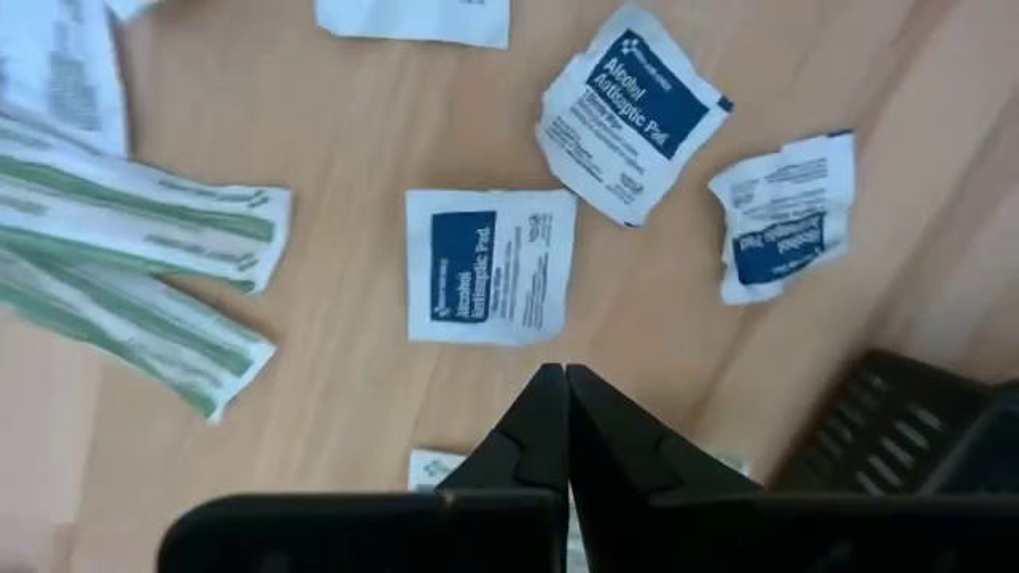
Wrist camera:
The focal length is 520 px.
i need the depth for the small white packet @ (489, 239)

Approximately 15.1 centimetres.

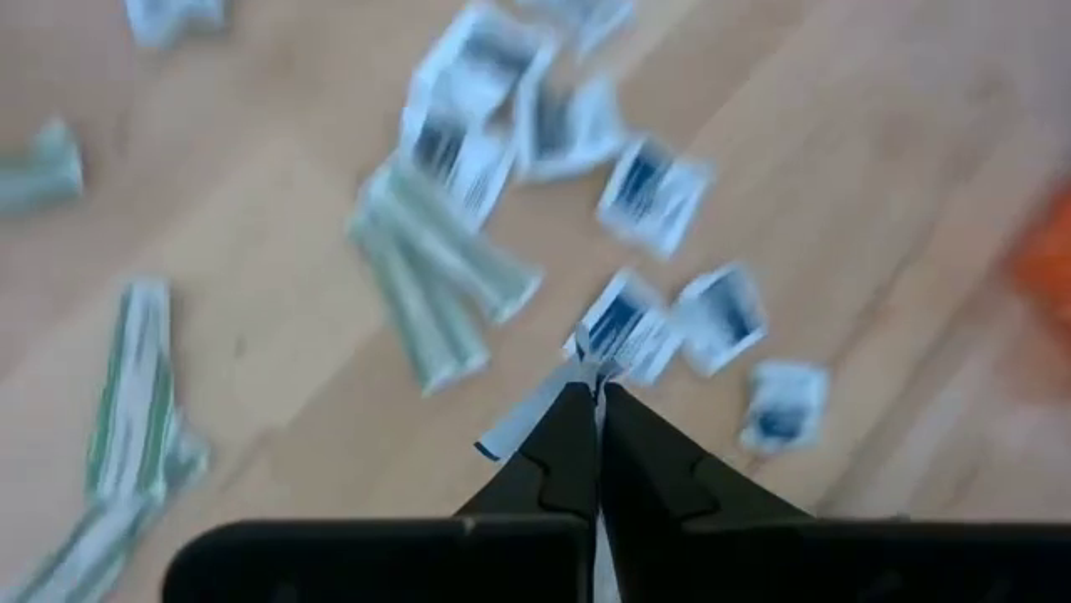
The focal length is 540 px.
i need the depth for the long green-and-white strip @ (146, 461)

Approximately 21.4 centimetres.

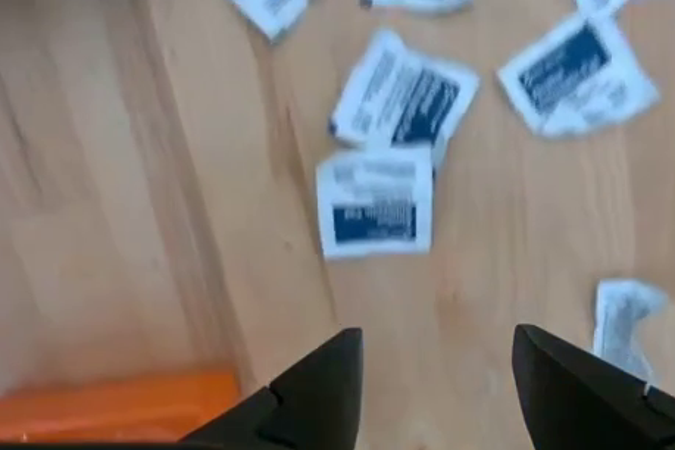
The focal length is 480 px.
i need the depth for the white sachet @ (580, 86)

Approximately 19.9 centimetres.

